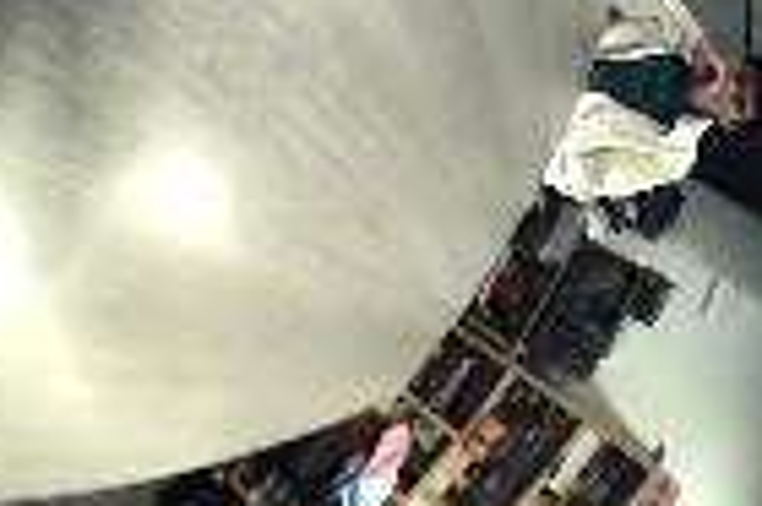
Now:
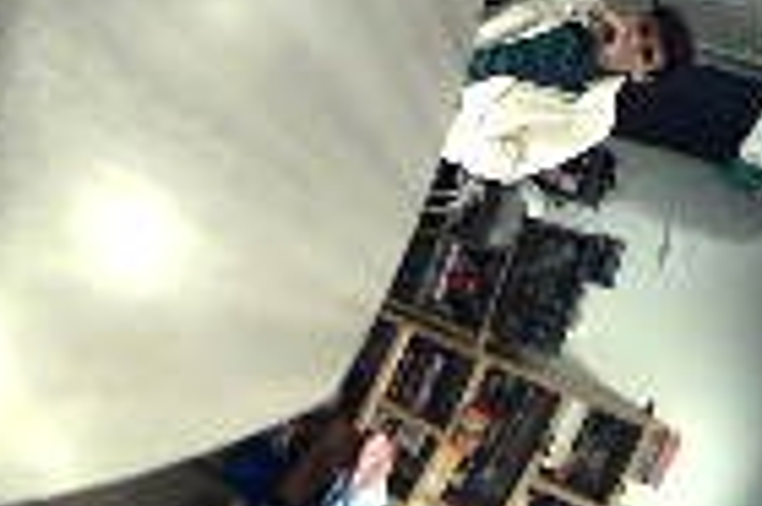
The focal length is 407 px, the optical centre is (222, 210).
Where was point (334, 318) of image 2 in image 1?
[424, 318]
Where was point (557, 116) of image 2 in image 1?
[644, 146]
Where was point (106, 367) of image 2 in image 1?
[232, 354]
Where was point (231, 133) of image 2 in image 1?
[403, 124]
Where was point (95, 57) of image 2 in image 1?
[307, 18]
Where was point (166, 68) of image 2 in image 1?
[367, 43]
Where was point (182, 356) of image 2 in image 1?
[299, 347]
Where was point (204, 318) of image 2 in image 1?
[328, 311]
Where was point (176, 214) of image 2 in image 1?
[338, 204]
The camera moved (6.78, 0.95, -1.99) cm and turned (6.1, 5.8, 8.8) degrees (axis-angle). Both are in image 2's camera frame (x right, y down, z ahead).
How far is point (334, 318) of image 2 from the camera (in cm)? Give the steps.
Same point in image 1: (424, 318)
Lens distortion: too large to triangulate
Estimated depth ≈ 41.1 cm
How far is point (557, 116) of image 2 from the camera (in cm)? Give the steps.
Same point in image 1: (644, 146)
Lens distortion: too large to triangulate
Estimated depth ≈ 83.7 cm
